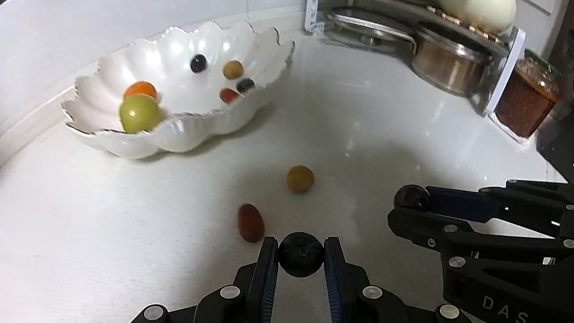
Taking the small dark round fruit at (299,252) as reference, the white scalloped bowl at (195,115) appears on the left side in the photo.
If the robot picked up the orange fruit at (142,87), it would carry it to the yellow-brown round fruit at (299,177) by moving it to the right in the frame.
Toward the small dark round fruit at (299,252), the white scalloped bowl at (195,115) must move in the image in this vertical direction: down.
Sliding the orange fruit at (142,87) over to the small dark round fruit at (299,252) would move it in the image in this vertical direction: down.
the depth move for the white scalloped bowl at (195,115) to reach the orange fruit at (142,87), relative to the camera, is farther
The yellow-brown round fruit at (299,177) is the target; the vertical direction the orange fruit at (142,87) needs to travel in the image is down.
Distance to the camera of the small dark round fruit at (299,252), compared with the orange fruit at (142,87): closer.
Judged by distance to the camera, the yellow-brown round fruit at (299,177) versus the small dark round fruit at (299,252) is farther.
